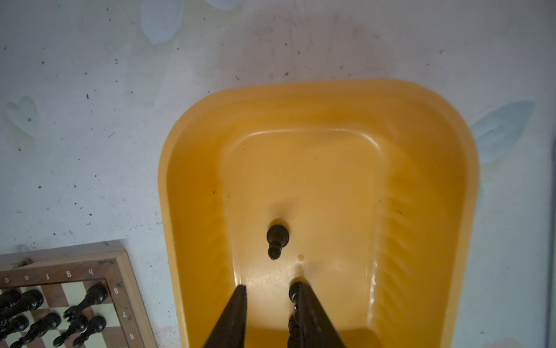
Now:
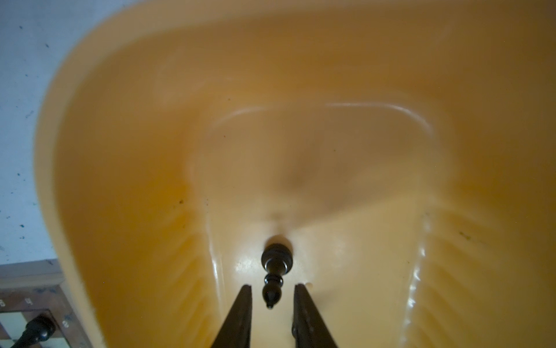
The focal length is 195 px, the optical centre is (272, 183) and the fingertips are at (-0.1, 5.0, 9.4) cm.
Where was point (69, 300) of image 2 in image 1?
[121, 271]
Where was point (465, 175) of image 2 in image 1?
[397, 172]
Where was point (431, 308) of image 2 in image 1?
[389, 271]
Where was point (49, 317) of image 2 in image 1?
[104, 285]
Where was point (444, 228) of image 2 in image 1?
[390, 210]
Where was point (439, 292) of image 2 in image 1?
[392, 257]
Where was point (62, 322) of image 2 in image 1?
[114, 289]
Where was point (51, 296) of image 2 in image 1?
[109, 267]
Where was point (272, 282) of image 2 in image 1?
[275, 245]
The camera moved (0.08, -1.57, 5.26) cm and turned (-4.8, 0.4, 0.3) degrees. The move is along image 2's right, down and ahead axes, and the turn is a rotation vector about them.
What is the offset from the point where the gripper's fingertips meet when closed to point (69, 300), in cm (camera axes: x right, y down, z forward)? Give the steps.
Match in image 1: (121, 271)
Lens distortion: small
Without the rotation = (121, 271) rotated by (4.8, -0.4, -0.3) degrees = (124, 253)
Parallax in x = 124 - 69 = 55 px
Pixels from centre = 124 - 272 = -148 px
Depth = (focal length * move right - pixels from centre * move ahead) / parallax = (195 * 0.08 - (-148) * 5.26) / 55 = (15.6 - (-778.48)) / 55 = 794.08 / 55 = 14.4 cm
Right of the camera ~ -15.1 cm
Down from the camera ~ 8.1 cm
From the fingertips = (right, down, depth) - fingertips = (-15.1, 8.1, 14.4) - (-0.1, 5.0, 9.4) = (-15.0, 3.1, 5.0) cm
Between the fingers? no
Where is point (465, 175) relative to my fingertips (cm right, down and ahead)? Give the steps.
Match in image 1: (397, 172)
Lens distortion: small
Without the rotation = (397, 172) rotated by (4.8, -0.4, -0.3) degrees = (396, 155)
Parallax in x = 396 - 465 = -69 px
Pixels from centre = 396 - 272 = 124 px
Depth = (focal length * move right - pixels from centre * move ahead) / parallax = (195 * 0.08 - 124 * 5.26) / (-69) = (15.6 - 652.24) / (-69) = -636.64 / (-69) = 9.2 cm
Right of the camera = (x - centre x) * depth / focal length = (465 - 272) * 9.2 / 195 = 9.1 cm
Down from the camera = (y - centre y) * depth / focal length = (175 - 183) * 9.2 / 195 = -0.4 cm
From the fingertips = (right, down, depth) - fingertips = (9.1, -0.4, 9.2) - (-0.1, 5.0, 9.4) = (9.2, -5.4, -0.2) cm
Between the fingers? no
